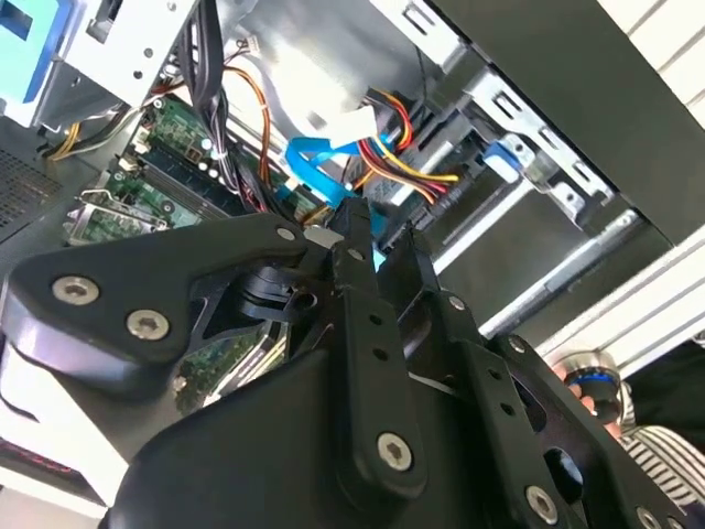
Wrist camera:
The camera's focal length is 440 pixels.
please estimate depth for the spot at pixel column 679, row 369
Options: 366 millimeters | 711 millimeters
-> 711 millimeters
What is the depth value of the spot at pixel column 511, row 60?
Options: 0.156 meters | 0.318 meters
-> 0.156 meters
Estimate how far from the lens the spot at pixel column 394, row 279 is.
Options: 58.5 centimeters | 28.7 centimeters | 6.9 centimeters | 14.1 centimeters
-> 14.1 centimeters
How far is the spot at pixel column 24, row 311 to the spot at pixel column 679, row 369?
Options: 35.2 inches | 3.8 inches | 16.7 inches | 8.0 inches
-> 35.2 inches
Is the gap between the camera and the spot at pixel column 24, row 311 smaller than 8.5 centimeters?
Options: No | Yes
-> Yes
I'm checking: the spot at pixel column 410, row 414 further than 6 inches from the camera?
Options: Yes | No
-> No
